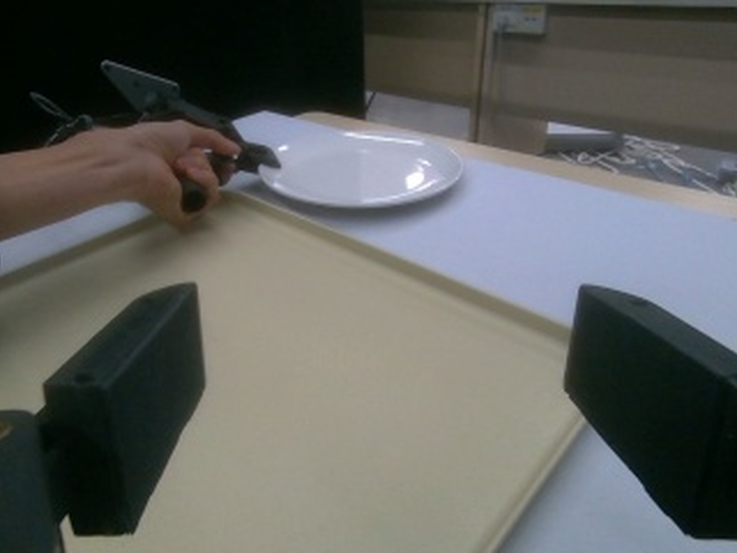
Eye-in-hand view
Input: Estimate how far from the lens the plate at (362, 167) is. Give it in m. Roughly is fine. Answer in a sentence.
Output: The depth is 0.52 m.
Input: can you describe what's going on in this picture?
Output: a pale yellow tray sits on a white-topped table with a round white plate just behind it. someone's hand reaches in from the left holding a dark tool or device, and two dark gripper jaws frame the view at the front. behind the table there's a wood-toned partition with some tangled white cables on the floor.
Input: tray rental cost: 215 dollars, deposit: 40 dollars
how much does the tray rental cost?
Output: the tray rental costs 215 dollars.
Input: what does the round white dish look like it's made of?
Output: glazed ceramic, or maybe shiny plastic
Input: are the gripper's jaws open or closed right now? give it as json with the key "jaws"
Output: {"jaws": "open"}
